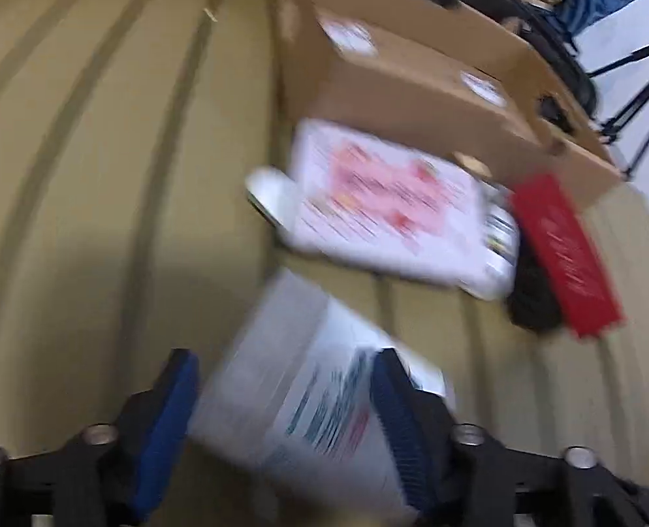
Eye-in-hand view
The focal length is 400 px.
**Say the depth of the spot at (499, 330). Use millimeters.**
I'd say 224 millimeters.

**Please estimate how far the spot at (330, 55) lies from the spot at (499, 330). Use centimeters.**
Roughly 18.0 centimeters in a straight line.

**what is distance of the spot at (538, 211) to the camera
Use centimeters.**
Maybe 21.6 centimeters.

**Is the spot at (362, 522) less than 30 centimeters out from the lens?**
yes

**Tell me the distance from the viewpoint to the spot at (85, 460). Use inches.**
Estimated at 2.4 inches.

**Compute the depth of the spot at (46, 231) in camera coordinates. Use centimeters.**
About 13.9 centimeters.

